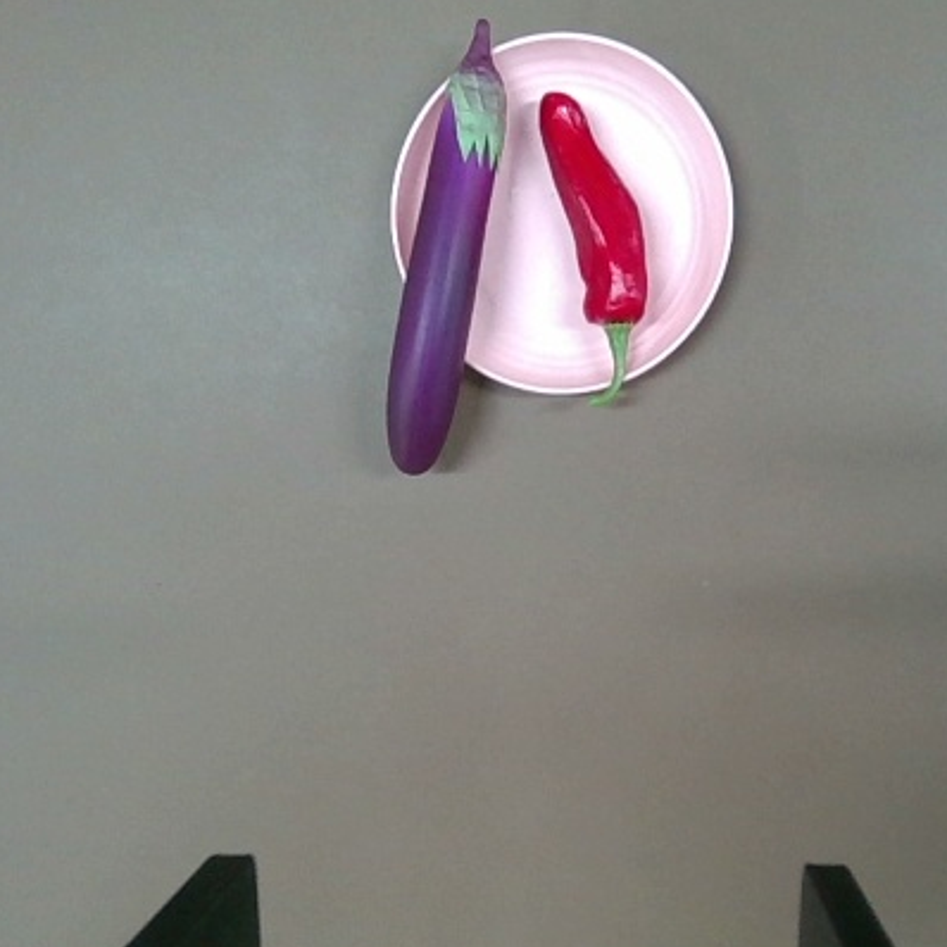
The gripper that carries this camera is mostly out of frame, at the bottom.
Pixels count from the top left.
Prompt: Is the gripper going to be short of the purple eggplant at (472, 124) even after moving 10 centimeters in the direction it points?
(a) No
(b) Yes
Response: (b) Yes

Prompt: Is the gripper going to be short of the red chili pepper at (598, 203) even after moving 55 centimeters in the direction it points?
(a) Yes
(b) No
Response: (b) No

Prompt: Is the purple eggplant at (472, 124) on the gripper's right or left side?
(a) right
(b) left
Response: (b) left

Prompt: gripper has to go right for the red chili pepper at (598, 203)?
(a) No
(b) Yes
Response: (b) Yes

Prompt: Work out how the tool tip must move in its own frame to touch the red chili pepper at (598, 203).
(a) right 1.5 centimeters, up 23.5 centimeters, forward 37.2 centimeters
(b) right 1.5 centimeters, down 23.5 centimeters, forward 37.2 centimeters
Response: (a) right 1.5 centimeters, up 23.5 centimeters, forward 37.2 centimeters

